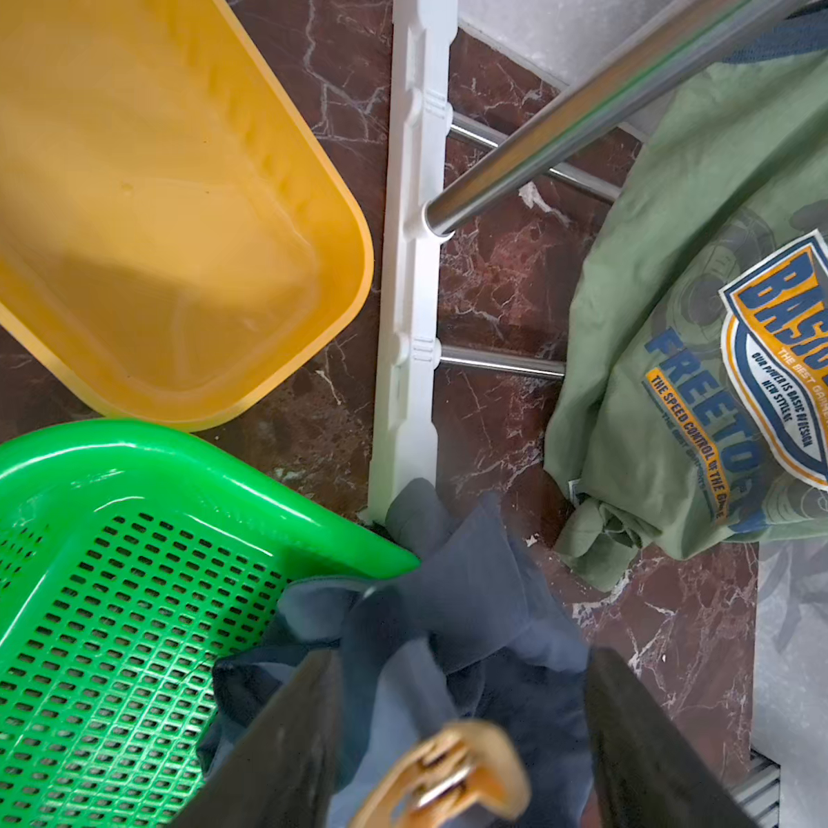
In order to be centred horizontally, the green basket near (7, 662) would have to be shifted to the right.
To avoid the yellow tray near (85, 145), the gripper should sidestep right.
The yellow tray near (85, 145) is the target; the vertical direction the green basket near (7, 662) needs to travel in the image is up.
